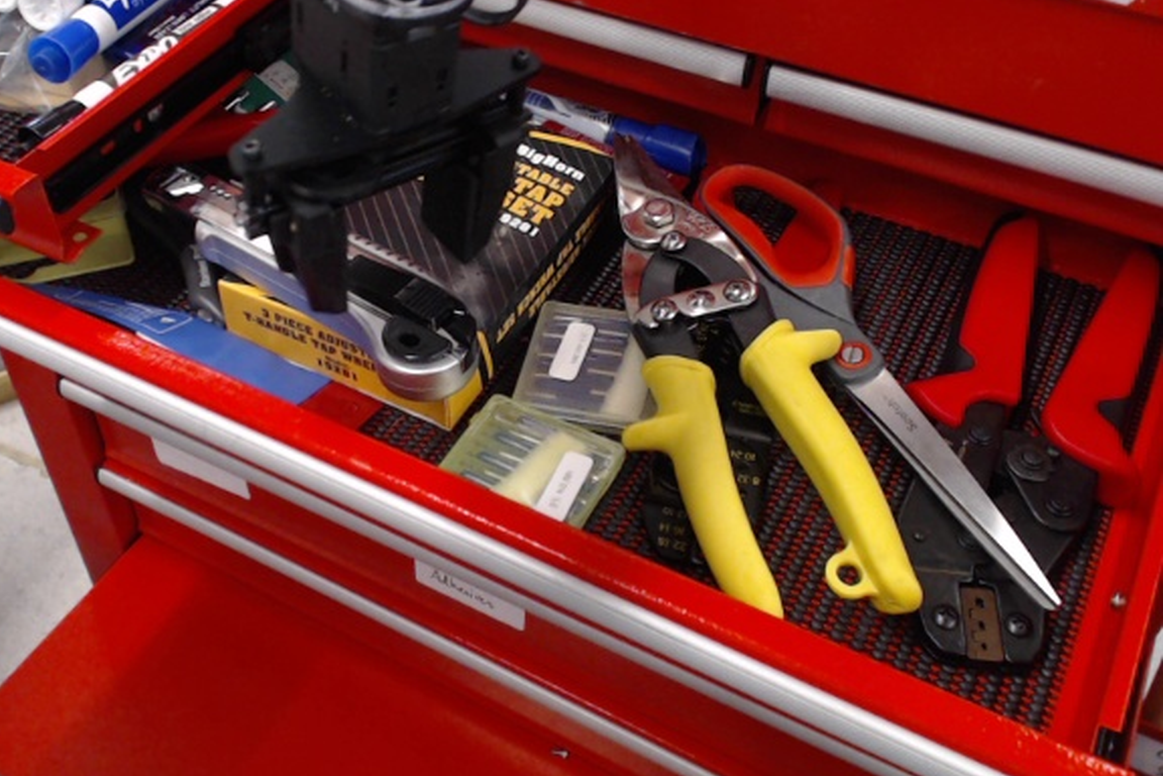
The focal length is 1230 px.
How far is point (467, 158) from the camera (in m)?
0.380
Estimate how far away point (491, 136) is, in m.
0.370
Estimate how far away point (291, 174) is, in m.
0.343
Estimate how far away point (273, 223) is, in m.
0.348
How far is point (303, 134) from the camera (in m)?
0.338
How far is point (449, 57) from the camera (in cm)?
33.3
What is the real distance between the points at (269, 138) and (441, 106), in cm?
4.9
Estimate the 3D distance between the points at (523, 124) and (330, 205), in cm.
7.5
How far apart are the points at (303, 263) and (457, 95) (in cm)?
6.6
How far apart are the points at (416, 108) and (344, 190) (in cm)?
3.5
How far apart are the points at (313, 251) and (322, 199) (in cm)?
1.6
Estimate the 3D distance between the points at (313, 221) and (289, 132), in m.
0.025
